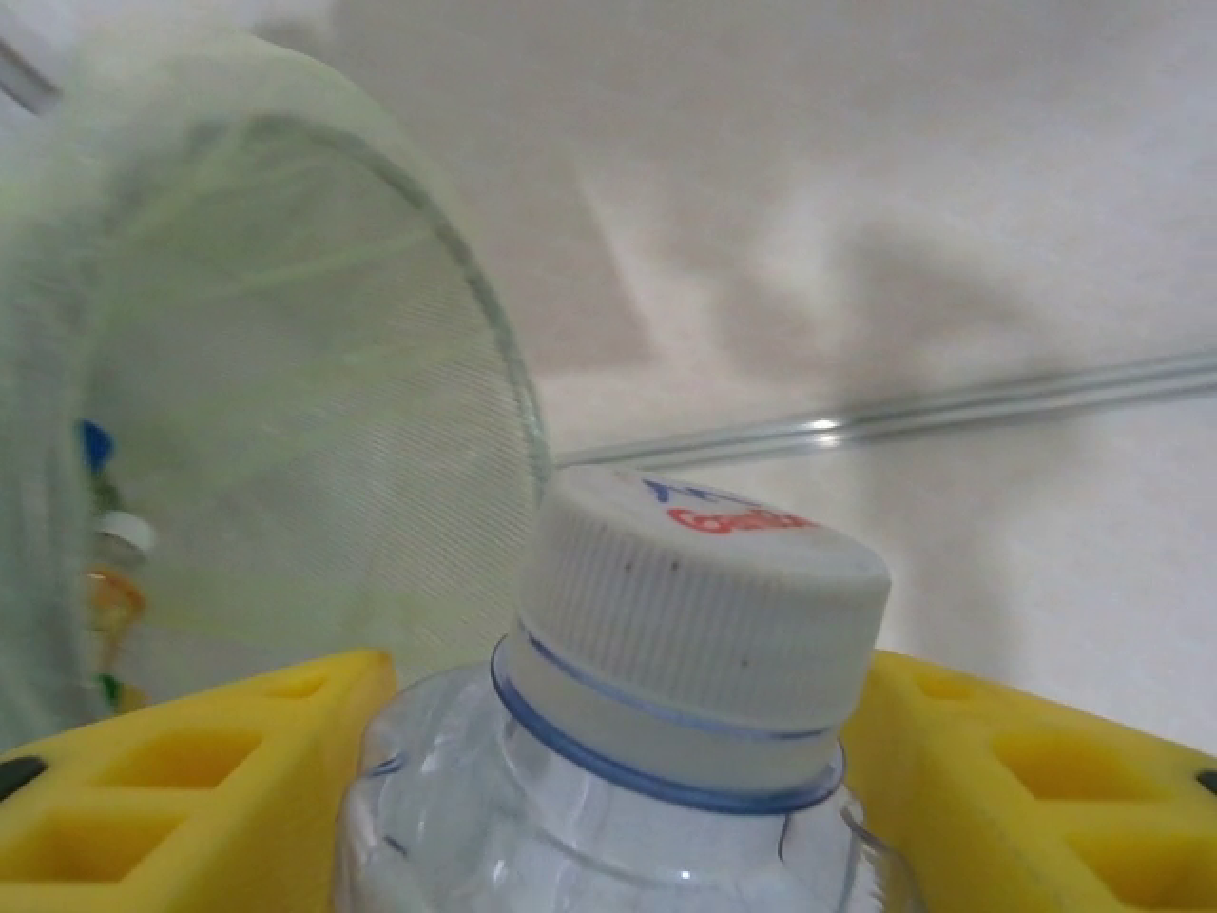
(1) Let's figure out how wide the white cap at x=695, y=636 is.
Solution: 0.035 m.
(2) Need depth of the bottle at x=639, y=759 from the camera.
Solution: 0.068 m.
